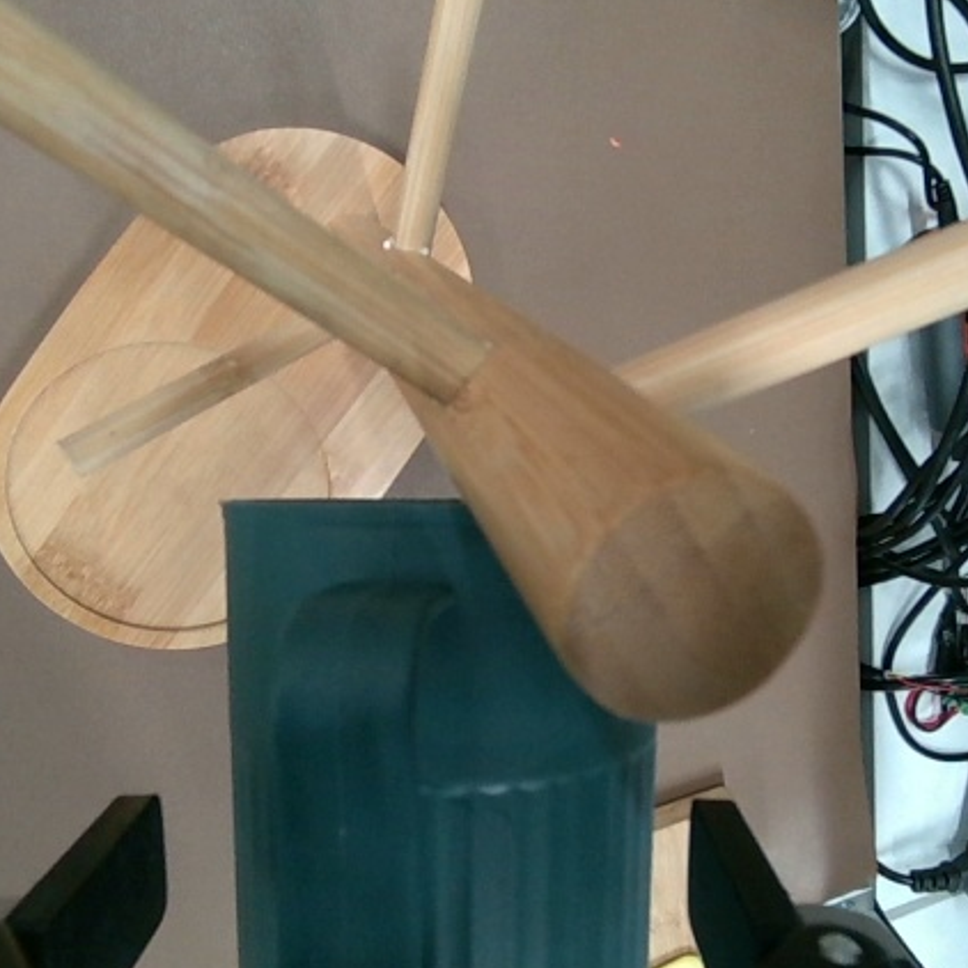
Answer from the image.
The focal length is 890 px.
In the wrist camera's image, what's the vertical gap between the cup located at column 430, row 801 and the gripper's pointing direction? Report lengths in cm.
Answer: 3.0 cm up
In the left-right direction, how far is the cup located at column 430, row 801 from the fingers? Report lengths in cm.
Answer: 0.4 cm to the right
